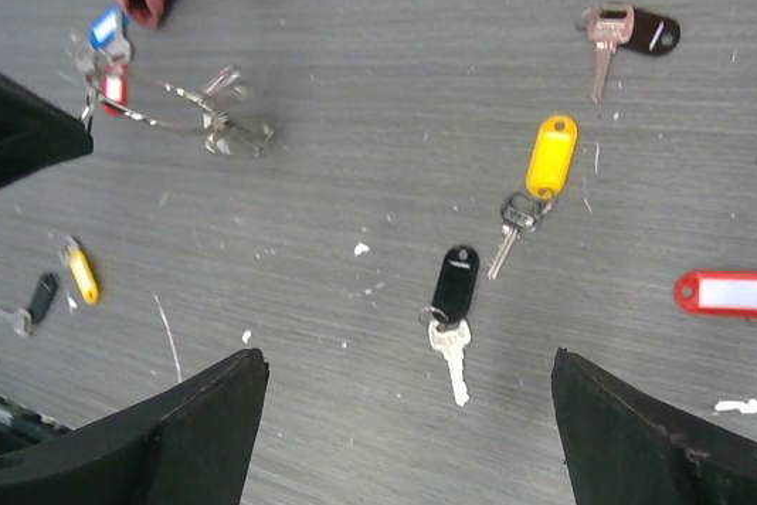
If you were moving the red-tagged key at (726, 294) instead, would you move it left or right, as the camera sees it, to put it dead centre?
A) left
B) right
A) left
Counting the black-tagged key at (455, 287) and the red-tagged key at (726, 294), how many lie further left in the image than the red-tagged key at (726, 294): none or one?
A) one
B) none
A) one
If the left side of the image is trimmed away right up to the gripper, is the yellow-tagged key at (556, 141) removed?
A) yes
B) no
B) no
